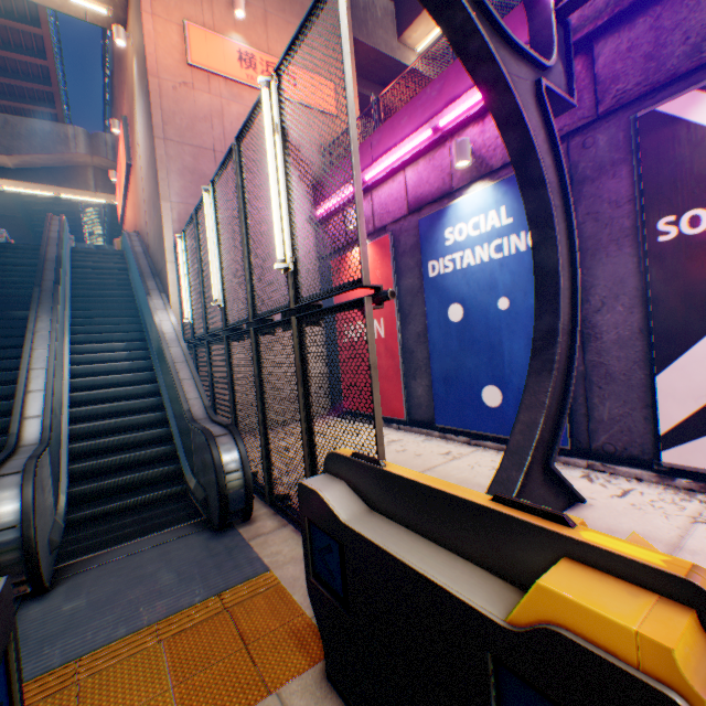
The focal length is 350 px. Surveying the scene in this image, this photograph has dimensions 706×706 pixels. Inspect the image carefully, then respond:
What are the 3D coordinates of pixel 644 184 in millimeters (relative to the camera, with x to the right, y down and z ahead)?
(3565, -2055, 4312)

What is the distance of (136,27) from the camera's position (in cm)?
952

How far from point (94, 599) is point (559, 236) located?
6.08 meters

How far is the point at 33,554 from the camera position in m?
3.10

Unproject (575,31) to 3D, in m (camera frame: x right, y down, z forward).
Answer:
(2.97, -4.30, 4.72)

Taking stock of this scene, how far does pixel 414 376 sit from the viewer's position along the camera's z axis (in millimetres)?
8016

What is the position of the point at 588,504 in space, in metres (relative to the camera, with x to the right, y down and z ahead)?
(2.73, 1.76, 4.09)

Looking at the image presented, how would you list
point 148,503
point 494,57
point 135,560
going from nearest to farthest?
1. point 494,57
2. point 135,560
3. point 148,503

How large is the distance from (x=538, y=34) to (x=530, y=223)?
2.30 metres

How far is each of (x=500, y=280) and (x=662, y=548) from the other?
4.09 m

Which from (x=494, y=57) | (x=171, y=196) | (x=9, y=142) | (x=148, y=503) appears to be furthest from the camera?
(x=9, y=142)

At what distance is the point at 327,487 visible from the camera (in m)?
2.17

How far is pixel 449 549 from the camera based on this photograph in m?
1.57

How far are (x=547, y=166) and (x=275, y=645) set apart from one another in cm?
532

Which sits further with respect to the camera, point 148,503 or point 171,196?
point 171,196

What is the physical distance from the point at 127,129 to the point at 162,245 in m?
7.20

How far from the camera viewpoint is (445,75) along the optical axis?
22.0 feet

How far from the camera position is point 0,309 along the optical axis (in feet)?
26.6

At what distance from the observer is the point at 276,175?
3551 millimetres

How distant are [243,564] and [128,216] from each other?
58.3 feet

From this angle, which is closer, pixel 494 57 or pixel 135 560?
pixel 494 57

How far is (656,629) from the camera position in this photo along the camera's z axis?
854mm

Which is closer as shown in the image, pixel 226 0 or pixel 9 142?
pixel 226 0
